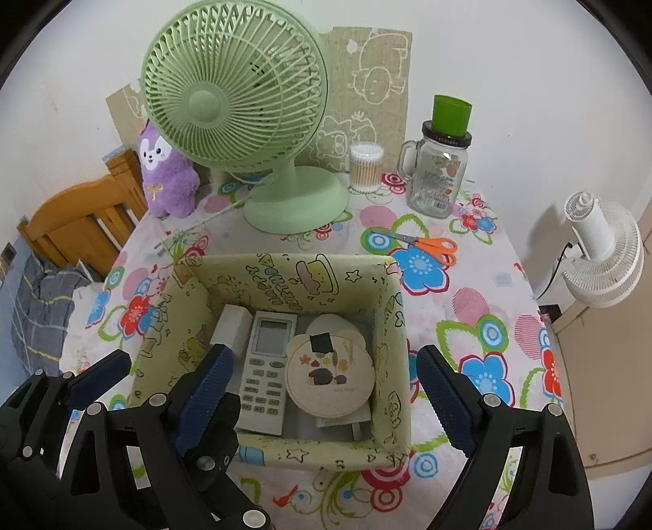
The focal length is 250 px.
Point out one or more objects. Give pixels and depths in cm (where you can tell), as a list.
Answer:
- glass jar mug (438, 179)
- cotton-swab tub (366, 167): 36.6 cm
- yellow-green cartoon-print fabric box (391, 322): 16.7 cm
- white remote control (267, 363): 21.8 cm

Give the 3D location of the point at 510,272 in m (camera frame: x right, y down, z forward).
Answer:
(0.271, -0.010, 0.291)

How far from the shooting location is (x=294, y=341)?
210 millimetres

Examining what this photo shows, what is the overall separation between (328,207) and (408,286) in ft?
0.551

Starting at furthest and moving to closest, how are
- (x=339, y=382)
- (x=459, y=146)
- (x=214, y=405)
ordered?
(x=459, y=146) > (x=339, y=382) > (x=214, y=405)

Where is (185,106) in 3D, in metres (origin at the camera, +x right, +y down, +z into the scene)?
(-0.130, -0.162, 0.167)

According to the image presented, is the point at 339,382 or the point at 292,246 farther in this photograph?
the point at 292,246

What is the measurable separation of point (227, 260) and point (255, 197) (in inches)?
8.37

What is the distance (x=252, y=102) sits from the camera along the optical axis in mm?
168

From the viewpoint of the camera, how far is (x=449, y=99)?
23.3cm

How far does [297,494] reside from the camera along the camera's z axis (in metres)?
0.164

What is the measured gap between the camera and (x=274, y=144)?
0.734 ft

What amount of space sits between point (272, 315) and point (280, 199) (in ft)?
0.652

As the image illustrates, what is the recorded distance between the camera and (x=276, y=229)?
35.6cm

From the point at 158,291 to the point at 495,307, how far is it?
1.515 feet

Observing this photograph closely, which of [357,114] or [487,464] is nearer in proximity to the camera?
[487,464]

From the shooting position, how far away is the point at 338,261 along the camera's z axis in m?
0.198

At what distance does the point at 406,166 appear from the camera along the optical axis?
0.360 m
